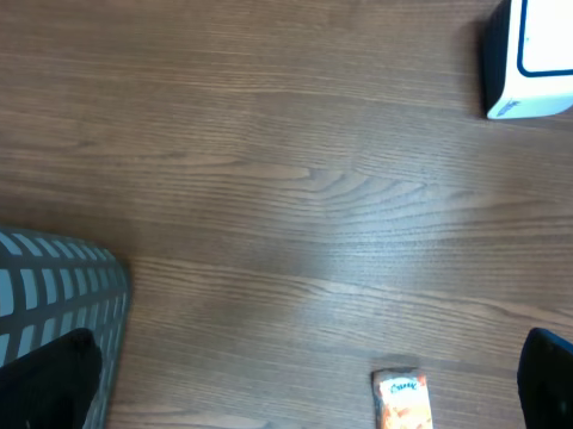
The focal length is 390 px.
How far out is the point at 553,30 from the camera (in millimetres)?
371

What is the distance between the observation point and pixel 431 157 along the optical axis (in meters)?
0.442

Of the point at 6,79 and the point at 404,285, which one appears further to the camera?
the point at 6,79

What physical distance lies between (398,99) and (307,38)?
0.129 metres

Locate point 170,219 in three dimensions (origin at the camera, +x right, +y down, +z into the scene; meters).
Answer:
(-0.133, 0.006, 0.446)

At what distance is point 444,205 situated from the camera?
1.436 feet

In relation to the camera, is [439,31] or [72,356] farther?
[439,31]

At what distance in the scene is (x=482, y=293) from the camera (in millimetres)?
429

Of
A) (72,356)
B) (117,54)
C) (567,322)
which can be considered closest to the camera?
(72,356)

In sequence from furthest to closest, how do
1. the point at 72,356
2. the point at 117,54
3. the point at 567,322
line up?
the point at 117,54 > the point at 567,322 > the point at 72,356

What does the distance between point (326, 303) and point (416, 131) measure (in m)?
0.221

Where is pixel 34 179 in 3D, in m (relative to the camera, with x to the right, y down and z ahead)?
(-0.297, -0.041, 0.456)

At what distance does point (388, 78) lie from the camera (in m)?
0.451

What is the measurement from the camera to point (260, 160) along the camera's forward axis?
44.8 centimetres

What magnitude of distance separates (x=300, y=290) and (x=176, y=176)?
0.193m

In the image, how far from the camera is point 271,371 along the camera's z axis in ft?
1.411

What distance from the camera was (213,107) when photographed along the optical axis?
1.492 ft

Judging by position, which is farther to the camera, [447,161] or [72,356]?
[447,161]

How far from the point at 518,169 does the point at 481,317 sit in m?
0.173

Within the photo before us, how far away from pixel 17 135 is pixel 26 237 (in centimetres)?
25.6

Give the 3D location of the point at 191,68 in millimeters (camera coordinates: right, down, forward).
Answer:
(-112, -173, 459)

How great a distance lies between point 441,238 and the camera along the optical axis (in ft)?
1.427

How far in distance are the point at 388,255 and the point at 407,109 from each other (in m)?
0.171
